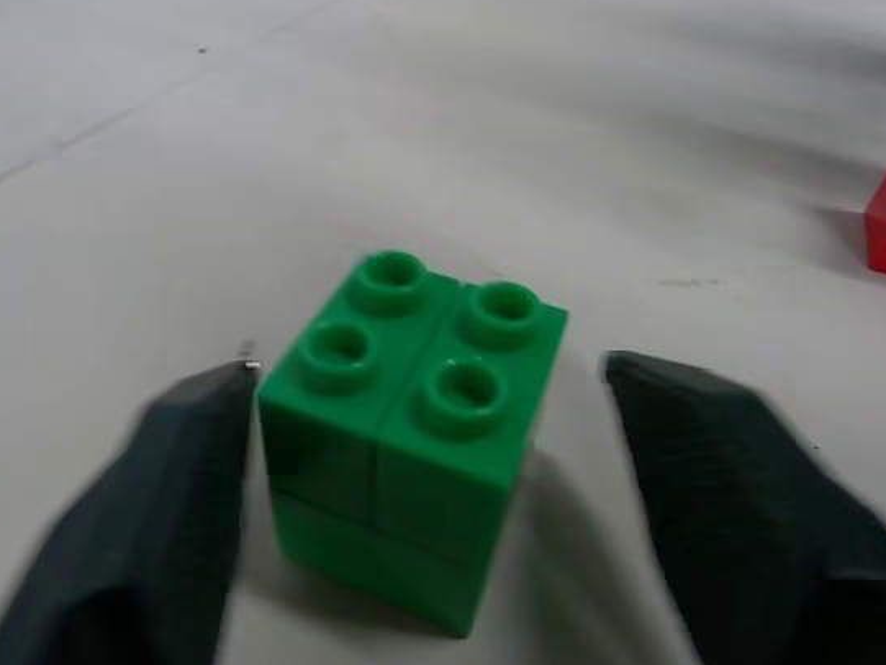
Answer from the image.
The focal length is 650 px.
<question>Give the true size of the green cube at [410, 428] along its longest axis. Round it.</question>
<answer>around 5 centimeters</answer>
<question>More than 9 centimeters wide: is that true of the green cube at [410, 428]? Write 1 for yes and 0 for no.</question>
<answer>0</answer>
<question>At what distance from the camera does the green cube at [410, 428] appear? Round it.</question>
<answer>It's about 8 centimeters away.</answer>
